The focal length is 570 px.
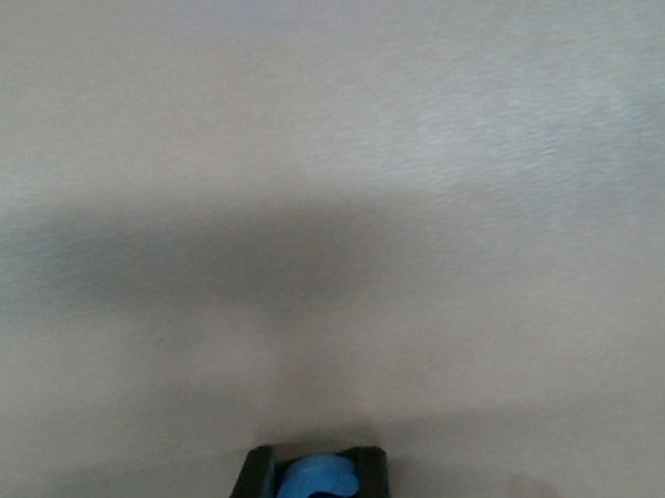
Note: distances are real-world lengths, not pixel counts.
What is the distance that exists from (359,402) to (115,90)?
0.336 ft

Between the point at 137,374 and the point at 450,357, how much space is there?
0.08 metres

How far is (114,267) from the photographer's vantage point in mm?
151

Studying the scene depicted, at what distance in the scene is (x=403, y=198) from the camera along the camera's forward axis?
0.15 meters

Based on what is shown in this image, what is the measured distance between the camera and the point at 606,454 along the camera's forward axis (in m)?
0.15

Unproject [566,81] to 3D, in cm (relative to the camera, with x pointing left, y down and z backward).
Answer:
(-5.9, -4.2, -14.2)

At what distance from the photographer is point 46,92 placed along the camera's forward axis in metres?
0.15

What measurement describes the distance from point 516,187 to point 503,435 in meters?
0.07

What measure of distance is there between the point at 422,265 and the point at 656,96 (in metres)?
0.07

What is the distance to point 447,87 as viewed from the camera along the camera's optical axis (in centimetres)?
14.4

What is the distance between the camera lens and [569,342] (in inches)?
5.84

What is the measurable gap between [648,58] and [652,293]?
6.0cm

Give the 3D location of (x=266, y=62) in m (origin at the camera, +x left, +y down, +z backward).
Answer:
(0.016, -0.046, -0.145)

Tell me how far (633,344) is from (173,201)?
0.13 metres

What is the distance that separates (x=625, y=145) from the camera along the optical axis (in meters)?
0.14

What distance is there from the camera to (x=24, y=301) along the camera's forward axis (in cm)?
15.3

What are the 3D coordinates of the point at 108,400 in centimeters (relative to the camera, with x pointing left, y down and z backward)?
(6.0, 4.1, -15.5)

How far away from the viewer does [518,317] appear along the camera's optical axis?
0.487ft
